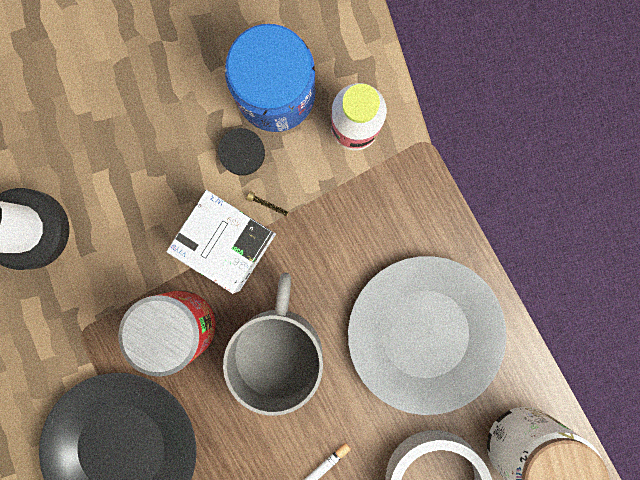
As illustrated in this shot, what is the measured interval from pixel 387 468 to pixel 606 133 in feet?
3.379

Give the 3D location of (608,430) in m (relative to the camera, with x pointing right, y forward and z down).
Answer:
(0.534, 1.638, 0.353)

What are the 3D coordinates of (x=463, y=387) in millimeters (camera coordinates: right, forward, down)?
(134, 826, 138)

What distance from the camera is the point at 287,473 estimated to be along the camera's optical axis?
2.747 feet

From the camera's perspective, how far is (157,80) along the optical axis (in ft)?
2.772

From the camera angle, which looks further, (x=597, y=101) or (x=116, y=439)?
(x=597, y=101)

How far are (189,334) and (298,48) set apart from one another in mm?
249

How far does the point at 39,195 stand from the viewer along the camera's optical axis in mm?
810

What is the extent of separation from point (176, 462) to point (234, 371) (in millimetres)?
106

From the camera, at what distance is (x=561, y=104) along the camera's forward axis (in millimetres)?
1650

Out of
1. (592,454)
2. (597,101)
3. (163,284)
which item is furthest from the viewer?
(597,101)

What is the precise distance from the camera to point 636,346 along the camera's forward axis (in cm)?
164.1

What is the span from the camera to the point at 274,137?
0.844 m

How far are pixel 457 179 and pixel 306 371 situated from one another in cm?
88.8

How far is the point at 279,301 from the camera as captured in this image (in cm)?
76.7

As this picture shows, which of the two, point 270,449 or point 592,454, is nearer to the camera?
point 592,454

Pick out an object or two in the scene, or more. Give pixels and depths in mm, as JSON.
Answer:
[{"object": "bolt", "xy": [265, 203], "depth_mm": 835}, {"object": "cap", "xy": [241, 151], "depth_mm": 827}]

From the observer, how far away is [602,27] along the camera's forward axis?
65.08 inches
